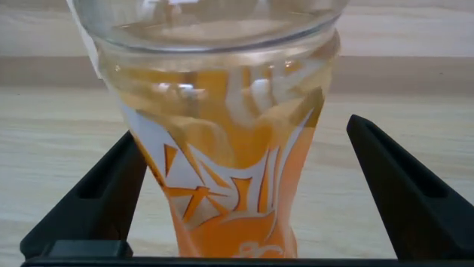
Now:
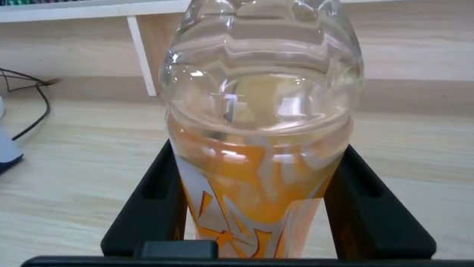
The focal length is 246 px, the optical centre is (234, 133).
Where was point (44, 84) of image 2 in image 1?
out of view
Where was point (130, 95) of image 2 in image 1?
[76, 78]
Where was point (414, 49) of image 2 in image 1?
[409, 19]
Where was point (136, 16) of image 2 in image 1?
out of view
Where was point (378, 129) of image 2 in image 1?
[374, 113]
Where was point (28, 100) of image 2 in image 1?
out of view
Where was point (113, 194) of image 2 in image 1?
[35, 214]
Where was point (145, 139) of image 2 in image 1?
[88, 134]
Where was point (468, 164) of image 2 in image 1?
out of view
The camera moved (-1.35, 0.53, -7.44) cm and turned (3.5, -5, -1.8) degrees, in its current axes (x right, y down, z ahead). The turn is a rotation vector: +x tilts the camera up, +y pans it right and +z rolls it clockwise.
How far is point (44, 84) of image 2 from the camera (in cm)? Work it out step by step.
Match in image 1: out of view, so can't triangulate
Estimated depth ≈ 66.0 cm
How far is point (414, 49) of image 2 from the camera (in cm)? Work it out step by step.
Match in image 1: (409, 19)
Lens distortion: small
Without the rotation = (409, 19) rotated by (-3.5, 5, 1.8) degrees = (442, 36)
Shift in x = 442 − 414 = 28 px
Pixels from centre = 442 − 234 = 208 px
Depth = (focal length × move right − pixels from centre × move ahead) / shift = (246 × (-1.35) − 208 × (-7.44)) / 28 = (-332.1 − (-1547.52)) / 28 = 1215.42 / 28 = 43.4 cm
